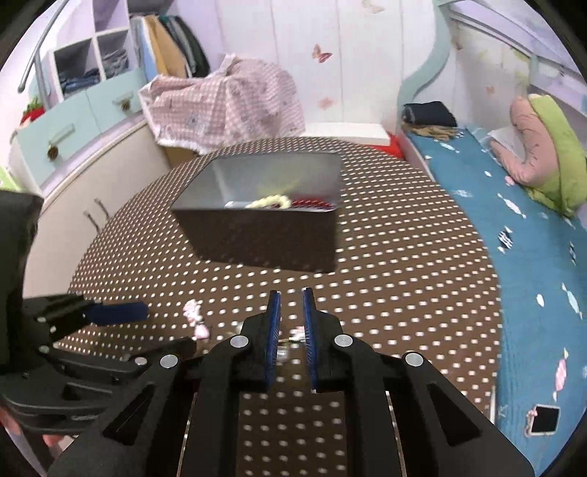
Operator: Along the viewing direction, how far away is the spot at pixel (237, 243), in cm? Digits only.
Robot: 18.9
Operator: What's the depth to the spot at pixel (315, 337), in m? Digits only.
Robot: 0.078
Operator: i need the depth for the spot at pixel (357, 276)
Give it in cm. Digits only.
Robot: 18.7
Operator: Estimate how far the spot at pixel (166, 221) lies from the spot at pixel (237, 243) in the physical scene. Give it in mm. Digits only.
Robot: 161
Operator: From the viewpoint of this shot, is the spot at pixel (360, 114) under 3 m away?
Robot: yes
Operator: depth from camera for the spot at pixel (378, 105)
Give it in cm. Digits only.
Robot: 122.0
